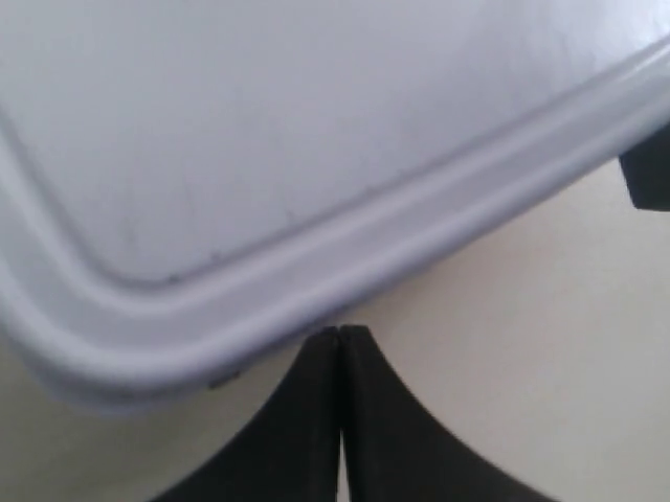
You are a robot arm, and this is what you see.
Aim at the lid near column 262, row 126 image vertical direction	up
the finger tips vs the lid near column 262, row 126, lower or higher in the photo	lower
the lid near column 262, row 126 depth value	3.1 inches
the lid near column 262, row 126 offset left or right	left by 0.5 inches
